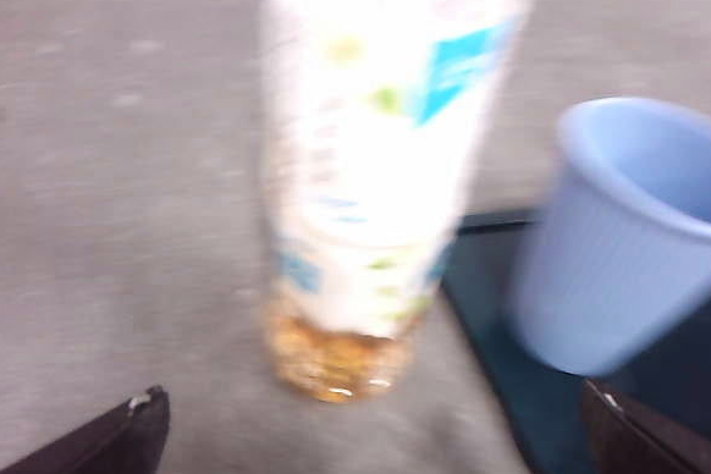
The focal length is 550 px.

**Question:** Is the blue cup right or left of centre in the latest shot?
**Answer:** right

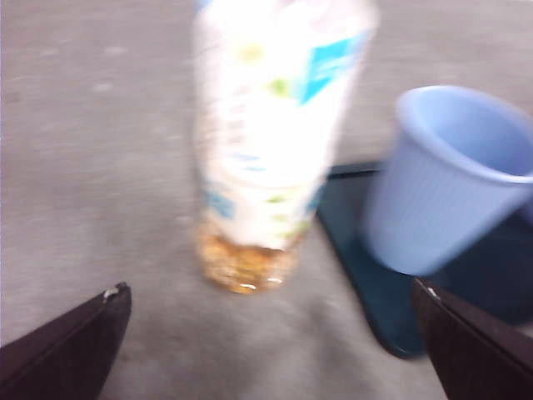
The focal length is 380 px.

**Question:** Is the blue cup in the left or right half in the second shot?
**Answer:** right

